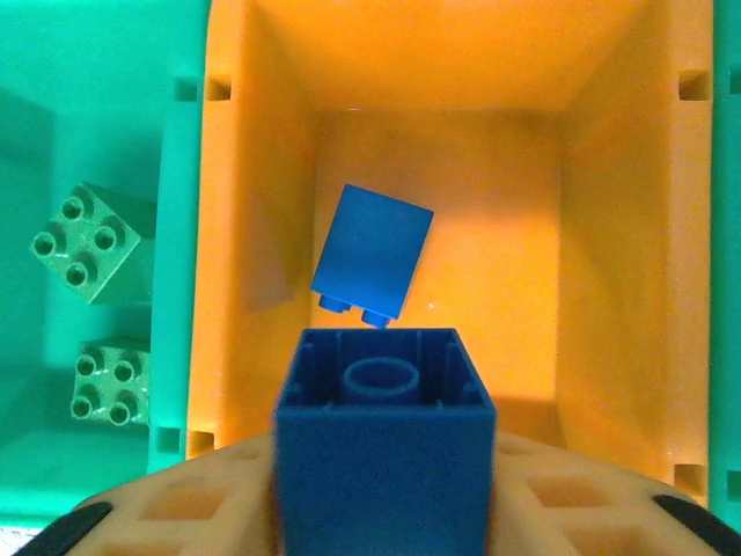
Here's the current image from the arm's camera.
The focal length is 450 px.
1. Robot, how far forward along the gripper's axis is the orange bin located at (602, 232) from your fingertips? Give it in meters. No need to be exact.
0.06
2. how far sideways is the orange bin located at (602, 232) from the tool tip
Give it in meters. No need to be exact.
0.07 to the right
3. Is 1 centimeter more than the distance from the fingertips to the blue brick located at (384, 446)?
no
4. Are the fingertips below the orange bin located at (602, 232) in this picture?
yes
